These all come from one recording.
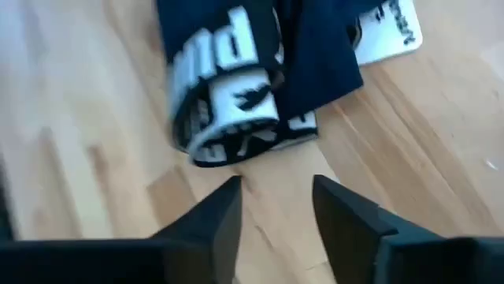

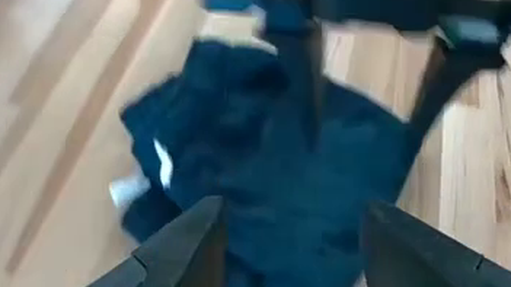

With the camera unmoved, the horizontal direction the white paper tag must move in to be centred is right.
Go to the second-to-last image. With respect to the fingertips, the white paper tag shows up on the right side of the frame.
